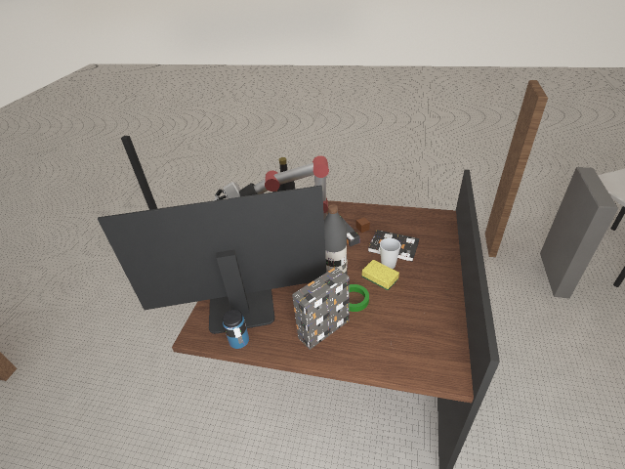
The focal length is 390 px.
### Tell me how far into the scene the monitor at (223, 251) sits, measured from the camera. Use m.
Roughly 1.18 m.

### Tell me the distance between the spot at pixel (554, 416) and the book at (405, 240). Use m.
My estimate is 0.98 m.

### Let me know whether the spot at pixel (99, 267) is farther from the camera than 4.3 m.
no

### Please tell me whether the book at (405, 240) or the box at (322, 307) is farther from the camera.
The book is more distant.

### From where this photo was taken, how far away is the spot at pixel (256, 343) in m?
1.25 m, roughly.

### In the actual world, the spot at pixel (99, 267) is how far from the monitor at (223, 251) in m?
Looks like 1.75 m.

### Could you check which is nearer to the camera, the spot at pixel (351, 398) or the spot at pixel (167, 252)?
The spot at pixel (167, 252) is closest.

